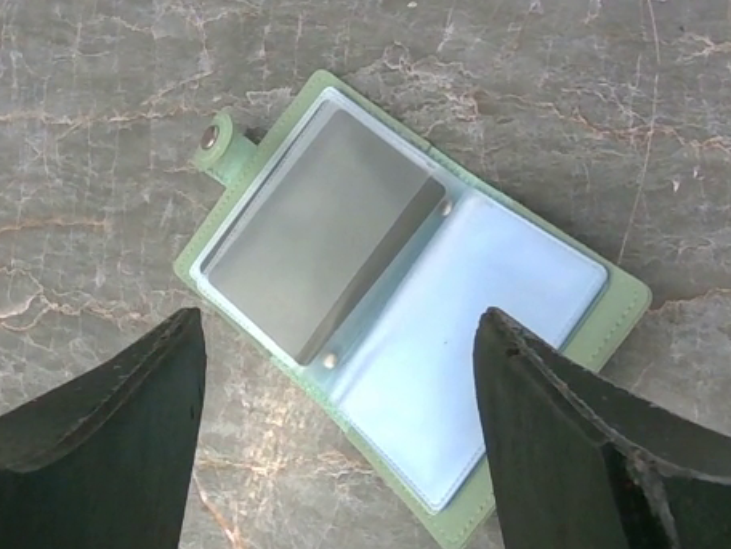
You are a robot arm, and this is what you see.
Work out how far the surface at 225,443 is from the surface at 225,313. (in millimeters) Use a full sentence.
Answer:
The distance separating the surface at 225,443 and the surface at 225,313 is roughly 52 mm.
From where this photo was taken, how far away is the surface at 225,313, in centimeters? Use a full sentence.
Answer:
Along the camera's viewing axis, the surface at 225,313 is 27.4 cm out.
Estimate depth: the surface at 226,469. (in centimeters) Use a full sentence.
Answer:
In camera coordinates, the surface at 226,469 has a depth of 27.7 cm.
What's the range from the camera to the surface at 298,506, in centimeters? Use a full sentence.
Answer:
The depth of the surface at 298,506 is 26.7 cm.
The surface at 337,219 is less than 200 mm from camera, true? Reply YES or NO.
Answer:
NO
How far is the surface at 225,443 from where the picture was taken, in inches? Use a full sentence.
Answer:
The depth of the surface at 225,443 is 10.9 in.
